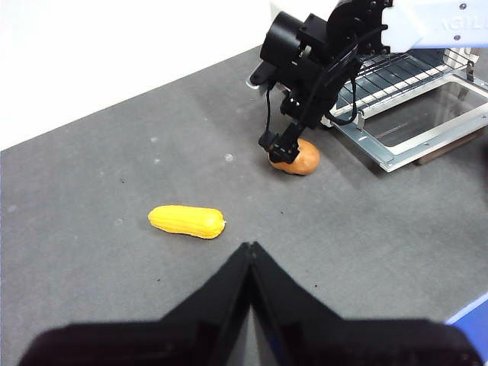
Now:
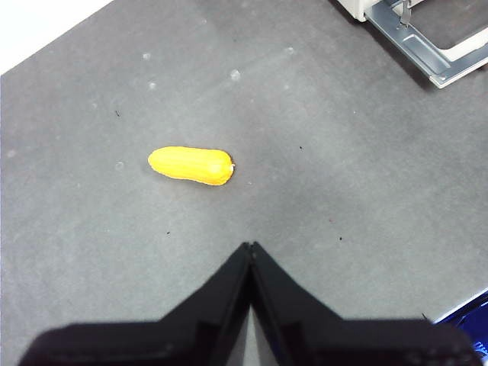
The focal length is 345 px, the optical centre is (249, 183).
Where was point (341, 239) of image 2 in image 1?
[316, 286]
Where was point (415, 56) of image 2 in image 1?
[369, 150]
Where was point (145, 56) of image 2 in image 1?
[152, 139]
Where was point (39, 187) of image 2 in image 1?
[35, 238]
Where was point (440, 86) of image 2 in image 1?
[387, 170]
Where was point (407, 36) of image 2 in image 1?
[362, 137]
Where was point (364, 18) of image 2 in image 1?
[330, 125]
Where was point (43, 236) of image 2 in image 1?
[31, 282]
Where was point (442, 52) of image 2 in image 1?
[388, 148]
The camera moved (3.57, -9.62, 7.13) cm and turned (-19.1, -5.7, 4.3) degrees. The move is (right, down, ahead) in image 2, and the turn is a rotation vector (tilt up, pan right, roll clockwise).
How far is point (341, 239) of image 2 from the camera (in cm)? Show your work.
In image 1: (316, 286)
Lens distortion: small
Corrected for the turn = (316, 286) rotated by (19.1, 5.7, -4.3) degrees = (353, 163)
Parallax in y = 163 - 239 = -76 px
Pixels from centre = 163 - 183 = -20 px
Depth = (focal length × move down - pixels from centre × move ahead) / parallax = (345 × (-9.62) - (-20) × 7.13) / (-76) = (-3318.9 - (-142.6)) / (-76) = -3176.3 / (-76) = 41.8 cm
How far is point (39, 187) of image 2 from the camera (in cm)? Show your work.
In image 1: (35, 238)
Lens distortion: small
Corrected for the turn = (35, 238) rotated by (19.1, 5.7, -4.3) degrees = (81, 136)
Parallax in y = 136 - 187 = -51 px
Pixels from centre = 136 - 183 = -47 px
Depth = (focal length × move down - pixels from centre × move ahead) / parallax = (345 × (-9.62) - (-47) × 7.13) / (-51) = (-3318.9 - (-335.11)) / (-51) = -2983.79 / (-51) = 58.5 cm
